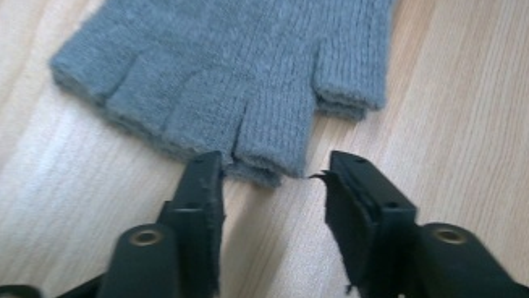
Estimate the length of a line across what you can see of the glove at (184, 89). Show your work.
Physical span ≈ 12.2 cm
Edge pixels: (68, 89), (384, 89)
Span in the image = 384 - 68 = 316 px
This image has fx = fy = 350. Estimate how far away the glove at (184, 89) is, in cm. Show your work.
Depth = focal length · physical span / span in the image = 350 · 12.2 / 316 = 13.5 cm
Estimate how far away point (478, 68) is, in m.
0.16
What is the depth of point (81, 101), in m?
0.13
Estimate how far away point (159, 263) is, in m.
0.07
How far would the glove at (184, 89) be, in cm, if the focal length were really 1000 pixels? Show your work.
Depth = focal length · physical span / span in the image = 1000 · 12.2 / 316 = 38.6 cm
